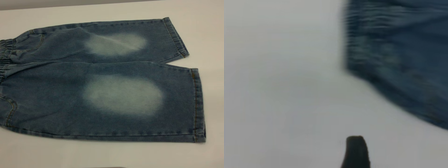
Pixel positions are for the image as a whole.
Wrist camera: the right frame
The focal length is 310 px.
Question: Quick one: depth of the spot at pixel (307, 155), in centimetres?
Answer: 38.3 cm

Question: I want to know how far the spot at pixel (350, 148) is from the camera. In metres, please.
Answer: 0.113 m

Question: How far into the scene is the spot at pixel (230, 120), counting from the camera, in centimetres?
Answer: 39.5 cm

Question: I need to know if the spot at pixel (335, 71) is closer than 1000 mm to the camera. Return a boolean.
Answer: True

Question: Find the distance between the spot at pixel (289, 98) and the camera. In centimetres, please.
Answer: 40.6 cm

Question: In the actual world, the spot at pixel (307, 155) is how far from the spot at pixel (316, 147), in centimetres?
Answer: 1.5 cm

